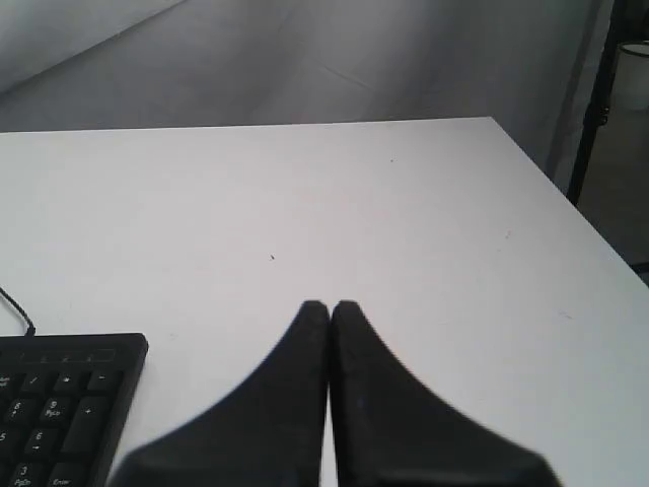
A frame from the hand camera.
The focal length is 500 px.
How far away from the viewer does the dark stand at (598, 90) sit? I need it in cm.

Roughly 79.2 centimetres.

How far away from the viewer does the keyboard at (61, 407) sit? I need it in cm.

Roughly 26.7 centimetres.

How far away from the viewer does the spot at pixel (191, 141) sit? I need it in cm.

Roughly 58.2 centimetres.

How far away from the viewer does the spot at pixel (437, 38) sit? I need it in cm.

Roughly 77.7 centimetres.

